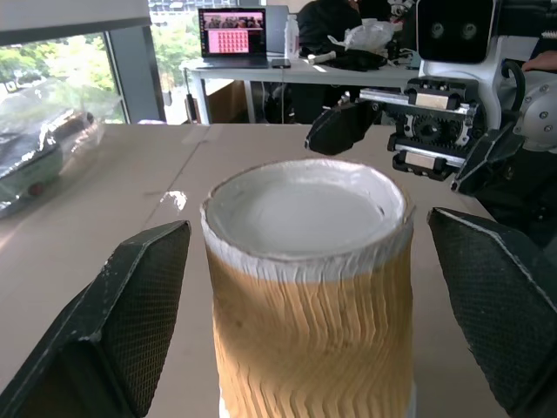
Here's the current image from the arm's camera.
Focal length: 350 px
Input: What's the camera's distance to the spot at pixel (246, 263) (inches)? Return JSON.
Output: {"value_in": 3.0}
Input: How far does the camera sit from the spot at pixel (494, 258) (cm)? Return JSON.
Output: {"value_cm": 7.0}
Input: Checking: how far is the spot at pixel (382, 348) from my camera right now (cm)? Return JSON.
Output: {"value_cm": 8.7}
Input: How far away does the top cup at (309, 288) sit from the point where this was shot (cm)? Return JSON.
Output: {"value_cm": 7.5}
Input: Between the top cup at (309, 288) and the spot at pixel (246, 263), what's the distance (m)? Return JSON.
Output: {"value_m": 0.015}
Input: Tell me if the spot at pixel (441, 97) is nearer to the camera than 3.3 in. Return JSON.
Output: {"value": false}
